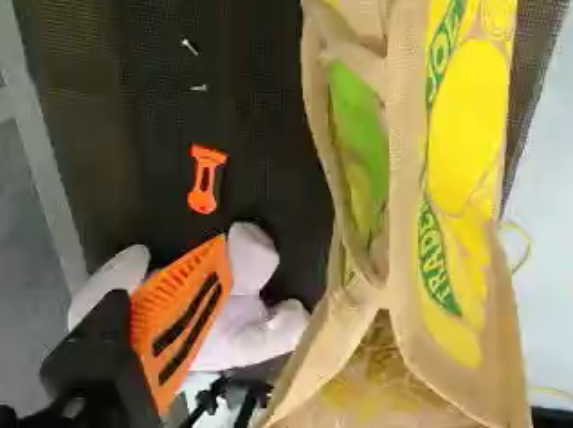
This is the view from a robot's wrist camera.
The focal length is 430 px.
Work out how far the spot at (215,214) is from the spot at (87,421).
a. 1.051 metres
b. 0.546 metres
b. 0.546 metres
From where this photo was taken, how far away is the spot at (554,281)?
a. 1.325 metres
b. 8.558 metres
c. 4.595 metres
d. 2.468 metres
a. 1.325 metres
What is the depth value of the spot at (215,214)?
a. 1.373 metres
b. 0.666 metres
c. 0.956 metres
b. 0.666 metres
Which one is more in the foreground, the spot at (123,362) or the spot at (206,103)?
a. the spot at (206,103)
b. the spot at (123,362)
b. the spot at (123,362)
What depth would a depth sensor at the camera report for the spot at (559,331)?
a. 1.442 metres
b. 0.664 metres
c. 0.978 metres
a. 1.442 metres
Who is nearer to the camera, the spot at (6,13) or the spot at (87,421)?
a. the spot at (87,421)
b. the spot at (6,13)
a. the spot at (87,421)
What is the true 3D distance from the spot at (6,13) to the spot at (123,362)?
a. 0.588 metres
b. 0.859 metres
a. 0.588 metres
What is the distance between the spot at (554,281) and the spot at (206,103), measured point to point?
a. 2.990 metres
b. 1.305 metres
c. 1.975 metres
b. 1.305 metres
